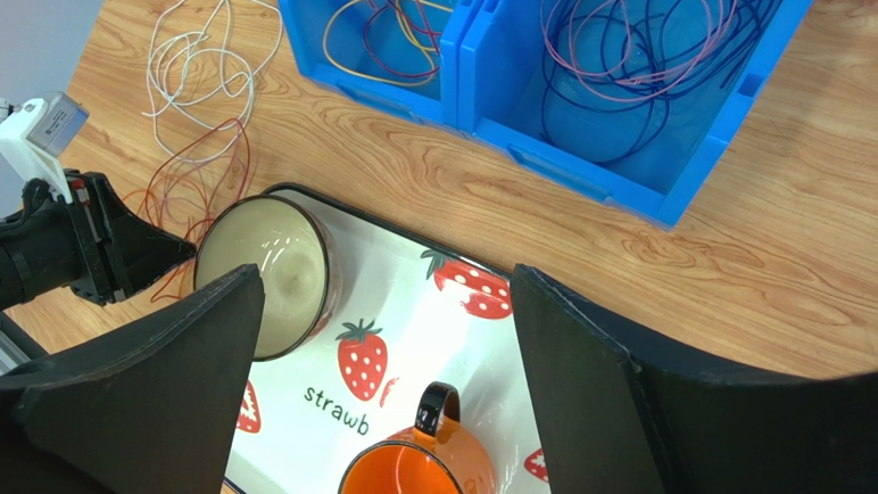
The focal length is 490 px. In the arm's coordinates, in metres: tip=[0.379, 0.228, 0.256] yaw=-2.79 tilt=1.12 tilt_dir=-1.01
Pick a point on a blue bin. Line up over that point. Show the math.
Blue bin: pixel (510, 95)
Where the gripper would land: (515, 299)
Gap right in the image ≈ 0.009 m
Gap up in the image ≈ 0.150 m
Image right, in the arm's axes = (cos(yaw), sin(yaw)) = (cos(-2.79), sin(-2.79)) = (-0.939, -0.344)
Image up, in the arm's axes = (-sin(yaw), cos(yaw)) = (0.344, -0.939)
Move = gap right × image right + gap up × image up = 0.009 × (-0.939, -0.344) + 0.150 × (0.344, -0.939) = (0.043, -0.144) m
Target = tip + move = (0.379, 0.228) + (0.043, -0.144) = (0.422, 0.084) m
Length of the move = √(0.043² + (-0.144)²) = 0.150 m
Lined up before the move (within 0.02 m)? 0.150 ≥ 0.02, so no
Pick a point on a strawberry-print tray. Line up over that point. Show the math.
Strawberry-print tray: pixel (425, 305)
Where the gripper would land: (515, 299)
Gap right in the image ≈ -0.070 m
Gap up in the image ≈ -0.003 m
Image right, in the arm's axes = (cos(yaw), sin(yaw)) = (cos(-2.79), sin(-2.79)) = (-0.939, -0.344)
Image up, in the arm's axes = (-sin(yaw), cos(yaw)) = (0.344, -0.939)
Move = gap right × image right + gap up × image up = -0.070 × (-0.939, -0.344) + (-0.003) × (0.344, -0.939) = (0.065, 0.027) m
Target = tip + move = (0.379, 0.228) + (0.065, 0.027) = (0.444, 0.255) m
Length of the move = √(0.065² + 0.027²) = 0.070 m
Lined up before the move (within 0.02 m)? 0.070 ≥ 0.02, so no
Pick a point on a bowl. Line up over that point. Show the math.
Bowl: pixel (267, 235)
Where the gripper would land: (515, 299)
Gap right in the image ≈ -0.203 m
Gap up in the image ≈ 0.057 m
Image right, in the arm's axes = (cos(yaw), sin(yaw)) = (cos(-2.79), sin(-2.79)) = (-0.939, -0.344)
Image up, in the arm's axes = (-sin(yaw), cos(yaw)) = (0.344, -0.939)
Move = gap right × image right + gap up × image up = -0.203 × (-0.939, -0.344) + 0.057 × (0.344, -0.939) = (0.210, 0.016) m
Target = tip + move = (0.379, 0.228) + (0.210, 0.016) = (0.589, 0.244) m
Length of the move = √(0.210² + 0.016²) = 0.211 m
Lined up before the move (within 0.02 m)? 0.211 ≥ 0.02, so no
